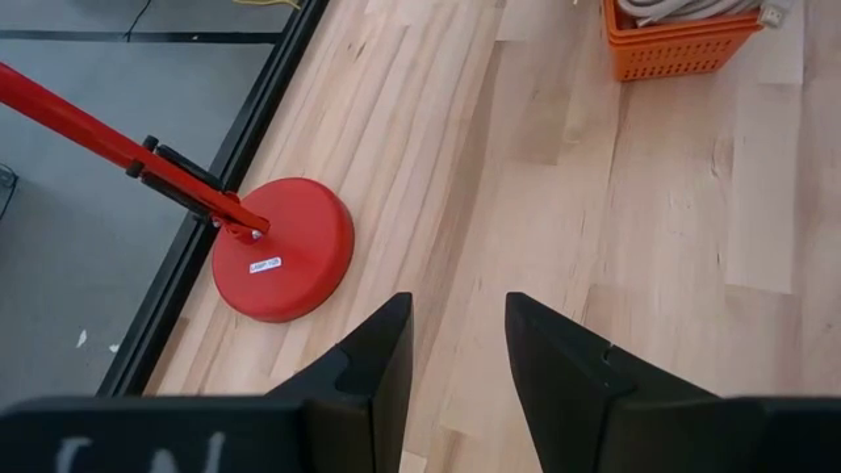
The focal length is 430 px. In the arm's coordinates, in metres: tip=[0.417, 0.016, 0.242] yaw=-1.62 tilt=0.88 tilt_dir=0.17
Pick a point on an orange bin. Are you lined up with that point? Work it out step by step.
Orange bin: pixel (681, 47)
Going straight down, the gripper lands at: (521, 418)
Error right in the picture ≈ 0.168 m
Error up in the picture ≈ 0.279 m
Picture right, in the arm's axes = (cos(yaw), sin(yaw)) = (cos(-1.62), sin(-1.62)) = (-0.049, -0.999)
Picture up, in the arm's axes = (-sin(yaw), cos(yaw)) = (0.999, -0.049)
Move = error right · picture right + error up · picture up = 0.168 · (-0.049, -0.999) + 0.279 · (0.999, -0.049) = (0.270, -0.182) m
New position = tip + move = (0.417, 0.016) + (0.270, -0.182) = (0.687, -0.166) m
Distance to move = √(0.270² + (-0.182)²) = 0.326 m
Lined up (within 0.02 m)? 0.326 ≥ 0.02, so no
